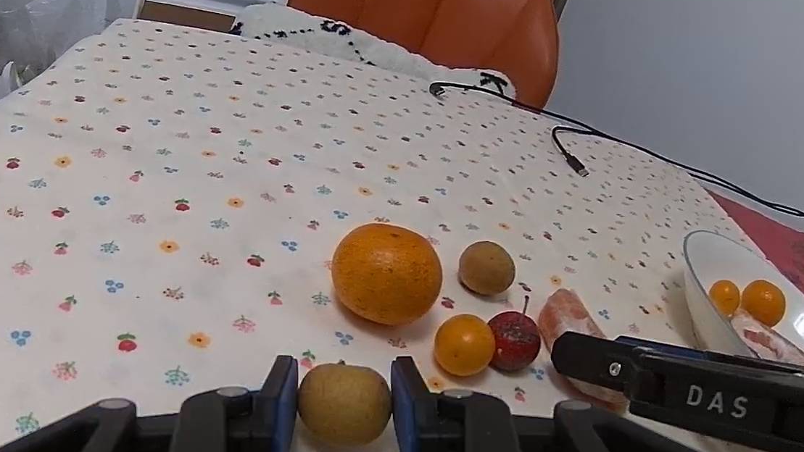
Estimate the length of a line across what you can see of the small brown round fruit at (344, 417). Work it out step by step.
Actual size ≈ 2.3 cm
Opposite edges: (344, 363), (344, 448)
Apparent size = 448 − 363 = 85 px
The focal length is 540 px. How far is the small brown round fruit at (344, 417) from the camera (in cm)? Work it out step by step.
Depth = focal length × actual size / apparent size = 540 × 2.3 / 85 = 14.6 cm
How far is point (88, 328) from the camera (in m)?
0.17
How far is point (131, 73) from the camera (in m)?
0.34
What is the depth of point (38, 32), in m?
1.23
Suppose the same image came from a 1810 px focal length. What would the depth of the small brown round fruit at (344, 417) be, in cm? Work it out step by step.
Depth = focal length × actual size / apparent size = 1810 × 2.3 / 85 = 49.0 cm
